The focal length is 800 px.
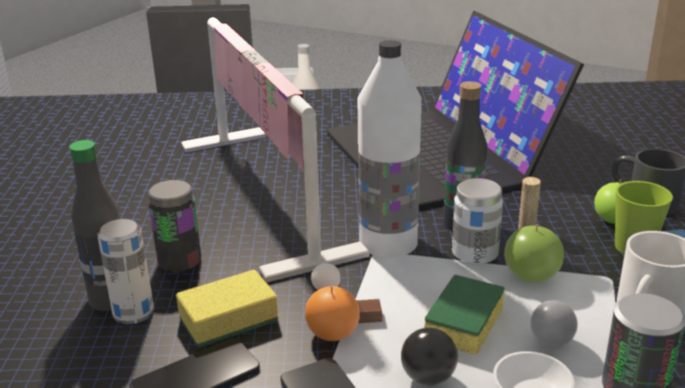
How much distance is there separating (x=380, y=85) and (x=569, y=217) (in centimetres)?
41.2

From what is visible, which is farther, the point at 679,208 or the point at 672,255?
the point at 679,208

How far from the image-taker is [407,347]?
2.978ft

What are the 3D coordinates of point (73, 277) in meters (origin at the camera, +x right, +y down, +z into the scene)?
(-0.387, 0.120, 1.144)

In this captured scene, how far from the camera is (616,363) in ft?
2.881

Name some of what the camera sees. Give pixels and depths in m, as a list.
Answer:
- sponge [227, 308]: 1.002 m
- ball [325, 276]: 1.076 m
- cup [637, 213]: 1.121 m
- can [126, 271]: 1.000 m

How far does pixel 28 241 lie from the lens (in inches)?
48.65

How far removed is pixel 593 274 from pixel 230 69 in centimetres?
66.4

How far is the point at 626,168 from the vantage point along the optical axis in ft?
4.646

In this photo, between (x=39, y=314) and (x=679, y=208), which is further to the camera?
(x=679, y=208)

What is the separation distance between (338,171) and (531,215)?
0.376 metres

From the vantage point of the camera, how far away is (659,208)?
43.77 inches

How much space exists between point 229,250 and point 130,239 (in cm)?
23.4

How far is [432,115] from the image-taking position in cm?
161.7

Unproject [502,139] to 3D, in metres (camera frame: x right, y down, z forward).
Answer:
(0.287, -0.098, 1.425)

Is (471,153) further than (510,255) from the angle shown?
Yes

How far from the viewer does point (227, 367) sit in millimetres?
952

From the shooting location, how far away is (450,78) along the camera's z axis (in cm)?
160.4
